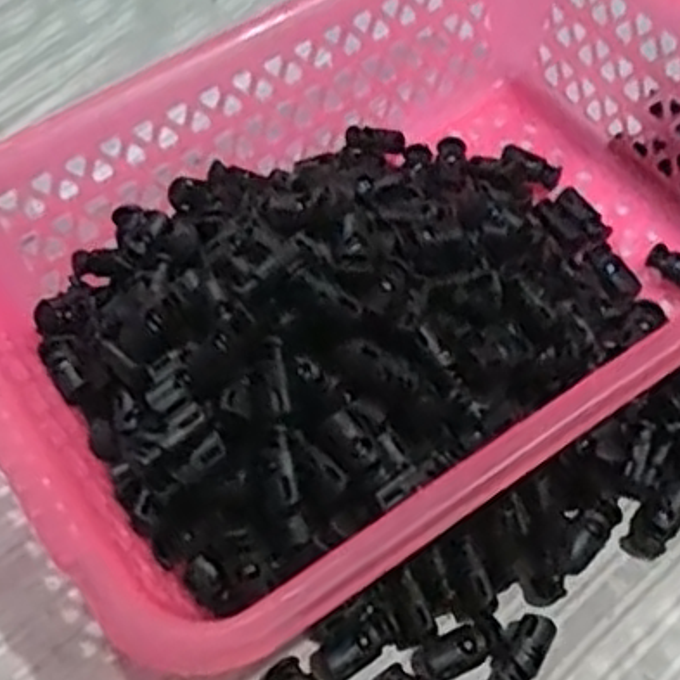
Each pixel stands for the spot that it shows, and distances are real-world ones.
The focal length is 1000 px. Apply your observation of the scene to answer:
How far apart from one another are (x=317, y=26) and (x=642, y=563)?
9.40 inches

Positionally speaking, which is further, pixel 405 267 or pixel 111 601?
pixel 405 267

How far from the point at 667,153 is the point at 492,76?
91 mm

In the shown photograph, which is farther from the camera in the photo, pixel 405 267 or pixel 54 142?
pixel 54 142

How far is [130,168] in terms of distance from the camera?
1.302ft

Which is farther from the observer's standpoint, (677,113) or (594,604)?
(677,113)

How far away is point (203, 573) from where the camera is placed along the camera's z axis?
0.315 m

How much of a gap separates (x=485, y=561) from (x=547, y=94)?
0.742ft

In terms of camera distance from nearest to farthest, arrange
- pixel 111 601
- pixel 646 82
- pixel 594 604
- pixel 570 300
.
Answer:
1. pixel 111 601
2. pixel 594 604
3. pixel 570 300
4. pixel 646 82

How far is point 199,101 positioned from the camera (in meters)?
0.394

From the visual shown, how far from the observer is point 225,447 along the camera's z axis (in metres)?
0.306

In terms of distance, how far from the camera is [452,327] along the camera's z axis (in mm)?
339

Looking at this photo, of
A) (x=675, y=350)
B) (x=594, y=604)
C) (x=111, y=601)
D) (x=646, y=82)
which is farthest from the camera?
(x=646, y=82)

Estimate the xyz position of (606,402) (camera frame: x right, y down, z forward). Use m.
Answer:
(0.078, 0.018, 0.291)

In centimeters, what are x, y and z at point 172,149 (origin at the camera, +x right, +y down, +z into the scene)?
(-6.6, -7.5, 40.1)

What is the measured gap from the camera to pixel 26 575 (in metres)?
0.358

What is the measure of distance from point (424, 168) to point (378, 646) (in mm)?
205

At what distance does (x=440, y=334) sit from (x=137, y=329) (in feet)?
0.334

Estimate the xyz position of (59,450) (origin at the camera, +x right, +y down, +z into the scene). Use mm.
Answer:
(-85, 34, 308)

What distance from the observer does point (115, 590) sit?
270mm

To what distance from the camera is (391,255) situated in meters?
0.332

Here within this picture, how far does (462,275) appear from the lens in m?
0.357

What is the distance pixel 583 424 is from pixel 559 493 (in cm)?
5.7
